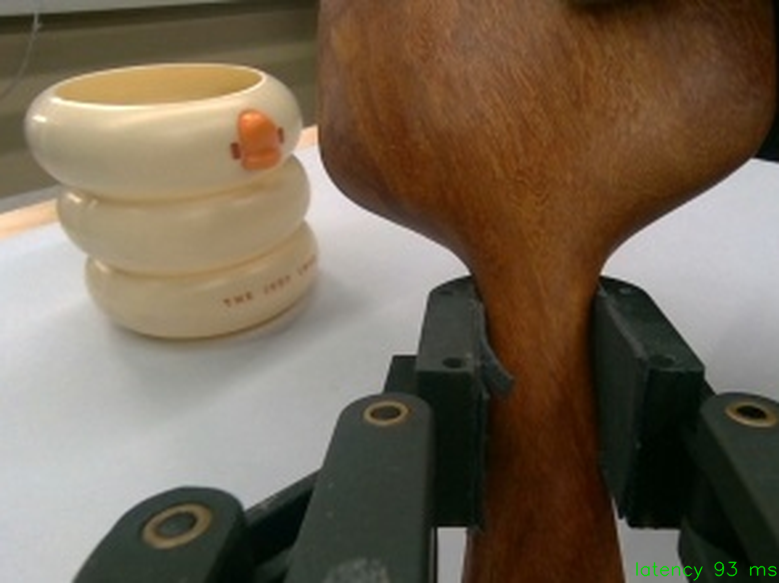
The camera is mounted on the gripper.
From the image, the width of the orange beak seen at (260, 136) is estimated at 16mm.
